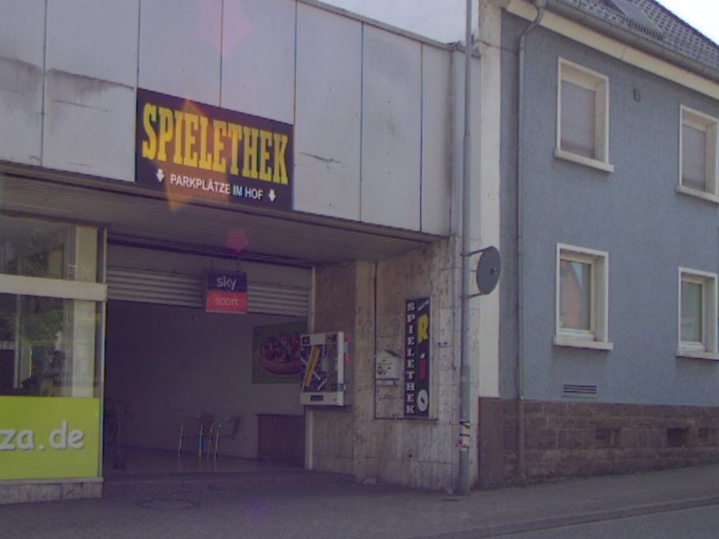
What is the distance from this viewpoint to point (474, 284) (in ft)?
38.9

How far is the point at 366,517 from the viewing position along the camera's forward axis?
9.15 metres

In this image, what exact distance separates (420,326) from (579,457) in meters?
3.57

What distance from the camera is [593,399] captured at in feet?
45.9

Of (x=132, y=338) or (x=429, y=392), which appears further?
(x=132, y=338)

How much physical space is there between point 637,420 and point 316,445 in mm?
5423

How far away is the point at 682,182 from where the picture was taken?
53.0ft

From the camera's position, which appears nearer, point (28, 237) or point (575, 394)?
point (28, 237)

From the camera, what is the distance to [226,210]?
10499 mm

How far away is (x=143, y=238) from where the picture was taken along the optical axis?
461 inches

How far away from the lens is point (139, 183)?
9.35m

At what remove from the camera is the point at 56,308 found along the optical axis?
1038 cm

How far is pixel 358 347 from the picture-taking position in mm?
12824

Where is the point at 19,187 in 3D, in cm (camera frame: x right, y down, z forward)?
(-366, -87, 915)

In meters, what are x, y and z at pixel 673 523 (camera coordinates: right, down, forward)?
(3.37, 2.67, 9.77)

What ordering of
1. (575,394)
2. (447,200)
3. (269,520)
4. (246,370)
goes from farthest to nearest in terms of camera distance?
1. (246,370)
2. (575,394)
3. (447,200)
4. (269,520)

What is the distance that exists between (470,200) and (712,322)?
6656 mm

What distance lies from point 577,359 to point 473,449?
2745 millimetres

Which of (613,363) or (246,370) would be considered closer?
(613,363)

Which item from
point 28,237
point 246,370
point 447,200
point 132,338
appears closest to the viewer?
point 28,237

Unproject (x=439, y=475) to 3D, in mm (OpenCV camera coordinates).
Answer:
(1056, 2664, 11770)

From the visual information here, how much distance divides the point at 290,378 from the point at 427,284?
144 inches

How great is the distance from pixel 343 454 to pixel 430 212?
3505 mm
